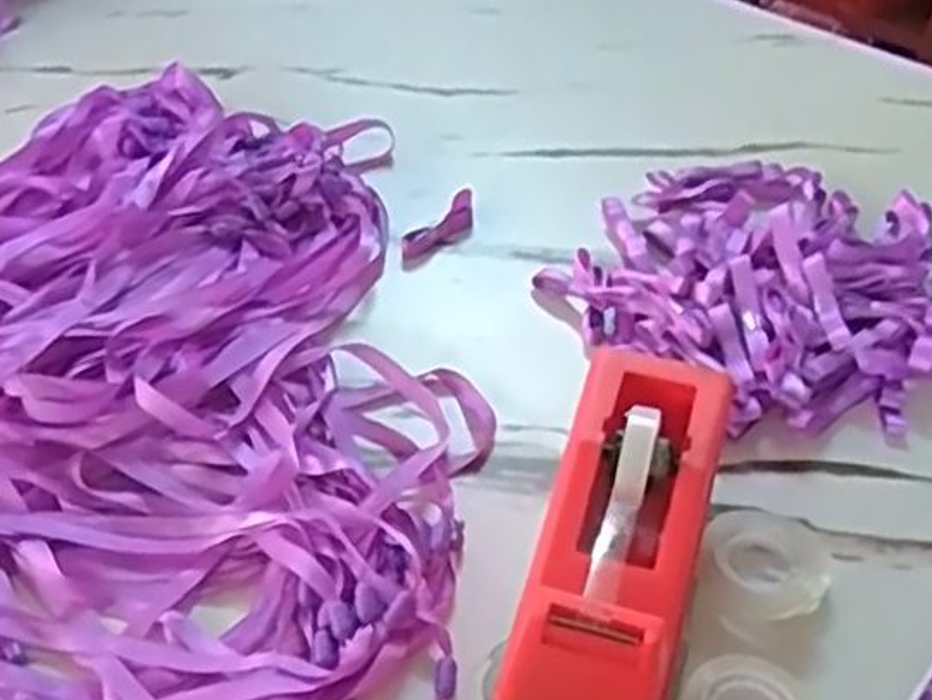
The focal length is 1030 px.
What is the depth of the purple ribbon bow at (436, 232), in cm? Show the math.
Opposite edges: (402, 263), (473, 206)
Actual span ≈ 5.2 cm
Span in pixels = √((473 - 402)² + (263 - 206)²) = 91 px
Distance from the camera = focal length · actual span / span in pixels = 1030 · 5.2 / 91 = 58.9 cm
